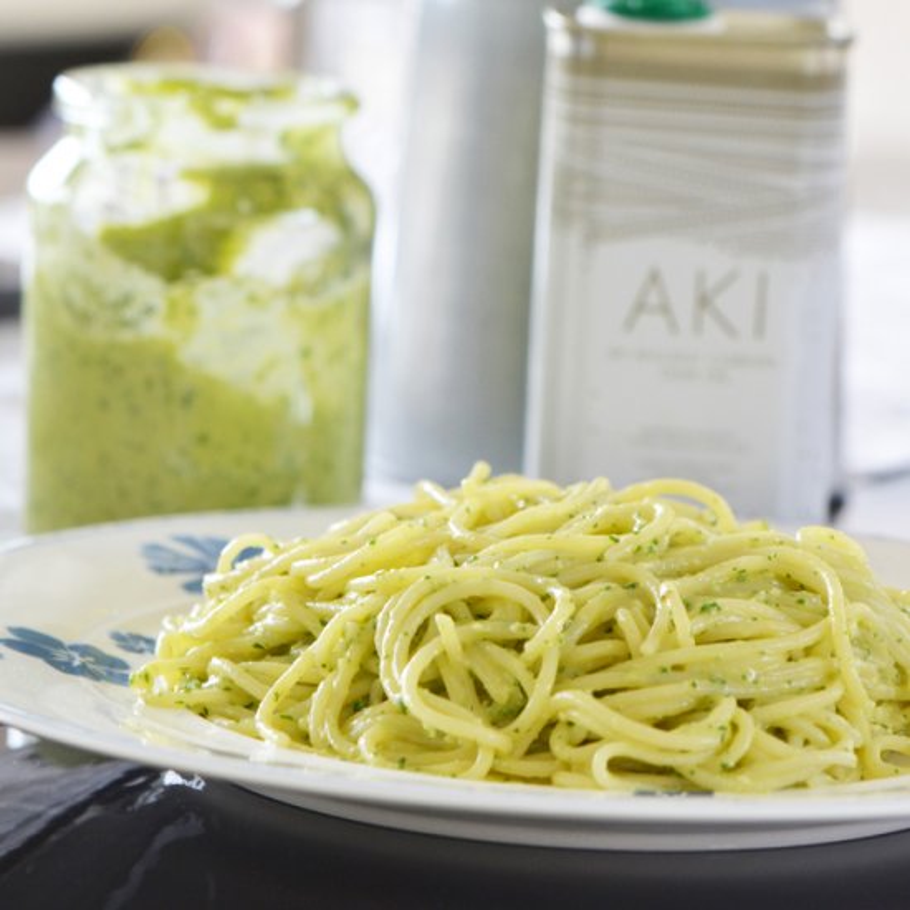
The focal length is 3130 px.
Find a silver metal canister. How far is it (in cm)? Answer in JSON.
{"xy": [690, 255], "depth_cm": 82.9}
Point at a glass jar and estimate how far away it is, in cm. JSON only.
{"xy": [194, 296], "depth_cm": 81.7}
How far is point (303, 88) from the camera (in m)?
0.841
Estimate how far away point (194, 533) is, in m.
0.756
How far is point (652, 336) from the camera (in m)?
0.832
